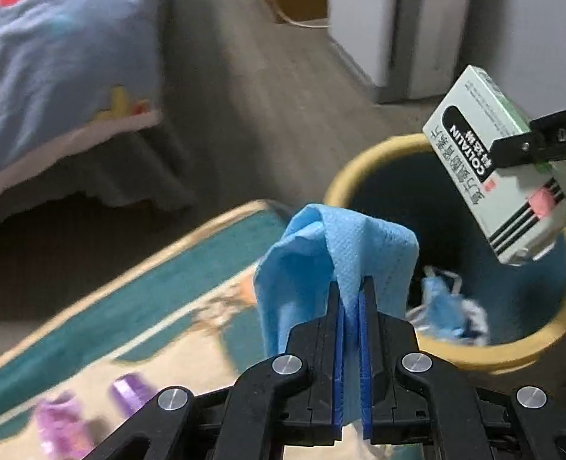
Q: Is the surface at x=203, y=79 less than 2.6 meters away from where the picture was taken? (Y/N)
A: Y
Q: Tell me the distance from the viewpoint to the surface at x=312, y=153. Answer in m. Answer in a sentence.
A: The picture puts the surface at x=312, y=153 at a depth of 0.776 meters.
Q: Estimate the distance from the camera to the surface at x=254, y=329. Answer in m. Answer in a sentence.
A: The surface at x=254, y=329 has a depth from the camera of 0.296 meters.
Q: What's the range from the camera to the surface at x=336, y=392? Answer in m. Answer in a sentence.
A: The picture puts the surface at x=336, y=392 at a depth of 0.075 meters.
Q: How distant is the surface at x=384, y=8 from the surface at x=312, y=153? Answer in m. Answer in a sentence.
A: The straight-line distance between the surface at x=312, y=153 and the surface at x=384, y=8 is 0.364 meters.
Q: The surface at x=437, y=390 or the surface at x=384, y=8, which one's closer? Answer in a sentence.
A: Measured from the camera, the closer of the surface at x=384, y=8 and the surface at x=437, y=390 is the surface at x=437, y=390.
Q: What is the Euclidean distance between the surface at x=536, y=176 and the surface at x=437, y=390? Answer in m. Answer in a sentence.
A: The distance of the surface at x=536, y=176 from the surface at x=437, y=390 is about 0.174 meters.
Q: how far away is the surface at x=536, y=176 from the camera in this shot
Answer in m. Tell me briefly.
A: The surface at x=536, y=176 is at a depth of 0.177 meters.
